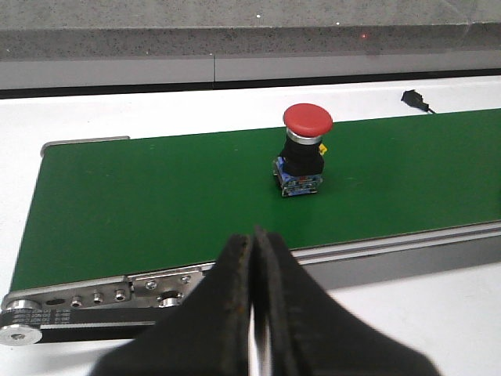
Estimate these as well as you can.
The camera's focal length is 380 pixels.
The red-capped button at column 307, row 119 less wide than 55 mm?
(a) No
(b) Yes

b

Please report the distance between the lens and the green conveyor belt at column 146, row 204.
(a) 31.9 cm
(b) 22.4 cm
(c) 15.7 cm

a

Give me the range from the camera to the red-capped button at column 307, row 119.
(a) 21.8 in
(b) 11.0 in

b

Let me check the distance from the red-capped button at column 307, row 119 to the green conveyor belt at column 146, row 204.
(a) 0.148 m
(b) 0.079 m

a

